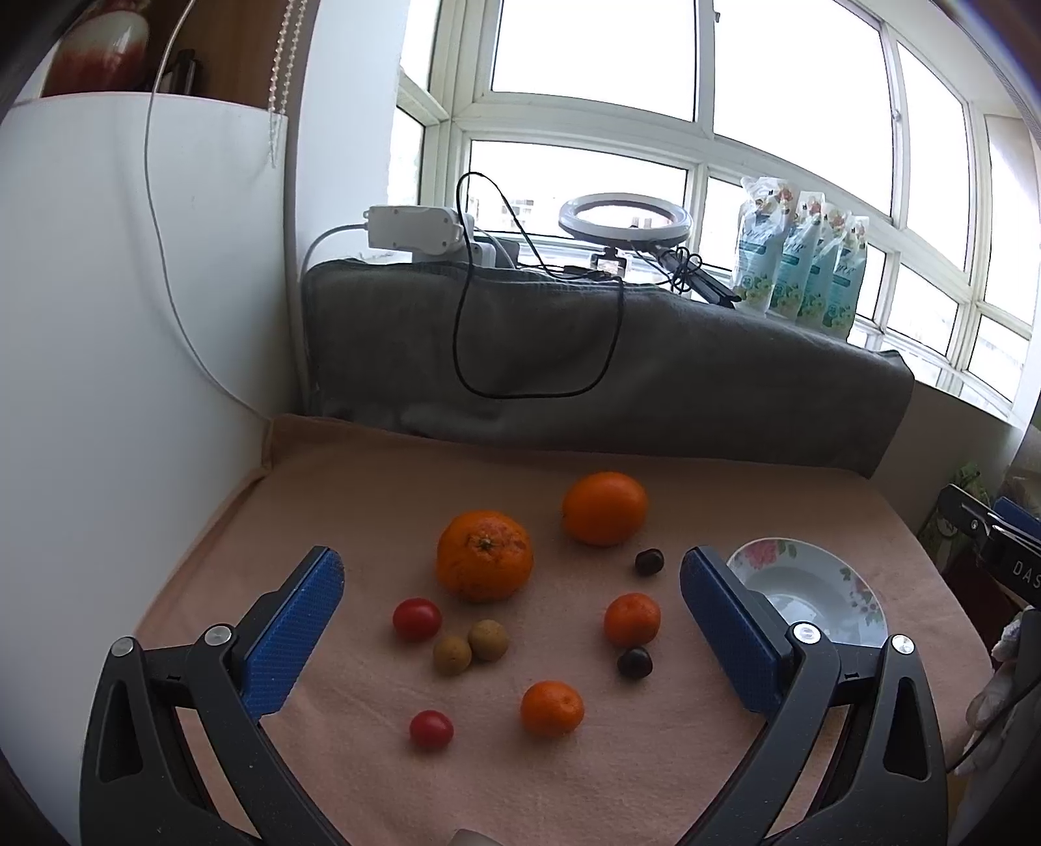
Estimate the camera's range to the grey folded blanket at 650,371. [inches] About 15.2in.
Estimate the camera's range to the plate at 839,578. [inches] About 10.5in.
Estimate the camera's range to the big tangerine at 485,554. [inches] About 10.7in.
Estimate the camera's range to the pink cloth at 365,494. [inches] About 14.7in.
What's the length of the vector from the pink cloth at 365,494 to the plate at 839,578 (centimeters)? About 47.5cm.
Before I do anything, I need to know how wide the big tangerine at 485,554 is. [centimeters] About 7.1cm.
